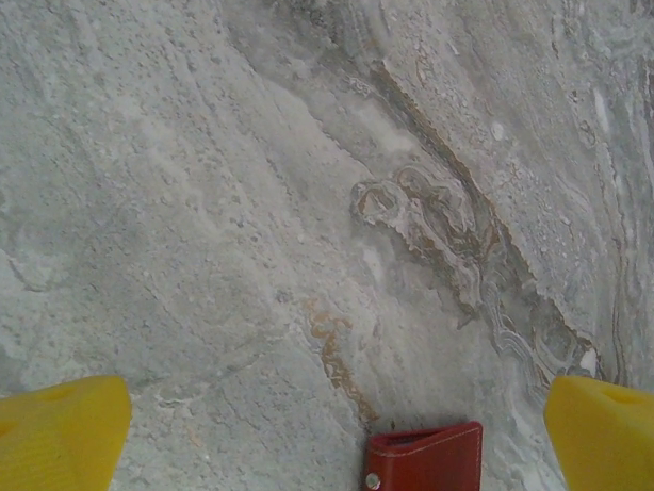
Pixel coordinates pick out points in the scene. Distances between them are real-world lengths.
point-to-point distance the spot at 134,364–the spot at 426,3	22 centimeters.
more distant: the spot at 404,196 or the spot at 134,364	The spot at 404,196.
depth at the spot at 36,20	14 centimeters.
closest between the spot at 426,3 and the spot at 156,340	The spot at 156,340.
sensor-to-spot at 133,49 distance	15 centimeters.
